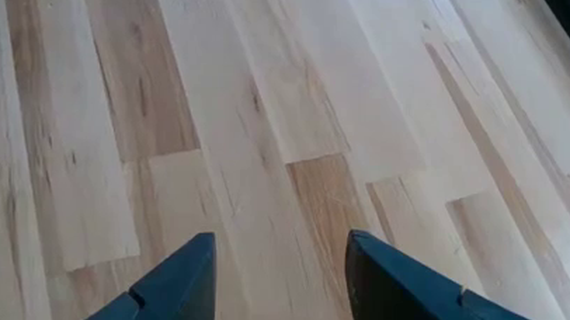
Q: Point column 237, row 200 — depth?
A: 9.5 in.
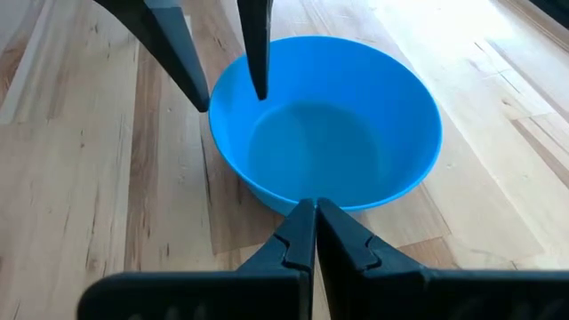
Q: Point column 508, row 212 — depth?
A: 6.7 in.
